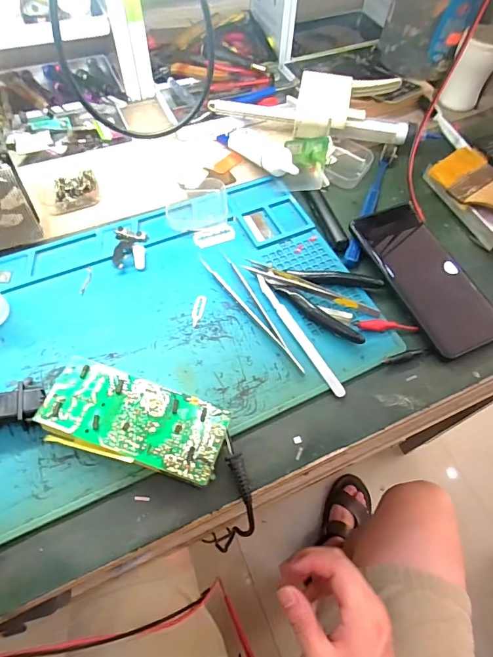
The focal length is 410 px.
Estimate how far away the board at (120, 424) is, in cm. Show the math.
Edges: (46, 394), (222, 447)
Actual span parallel to the image plane ≈ 13.8 cm
Span in the image = √((222 − 46)² + (447 − 394)²) = 184 px
Depth = focal length × actual span / span in the image = 410 × 13.8 / 184 = 30.8 cm
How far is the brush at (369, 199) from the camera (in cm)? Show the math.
Edges: (390, 147), (347, 267)
Actual span parallel to the image plane ≈ 13.9 cm
Span in the image = √((390 − 347)² + (267 − 147)²) = 127 px
Depth = focal length × actual span / span in the image = 410 × 13.9 / 127 = 44.9 cm
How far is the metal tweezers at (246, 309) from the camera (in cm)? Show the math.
Edges: (200, 260), (304, 370)
Actual span parallel to the image plane ≈ 13.8 cm
Span in the image = √((304 − 200)² + (370 − 260)²) = 151 px
Depth = focal length × actual span / span in the image = 410 × 13.8 / 151 = 37.5 cm
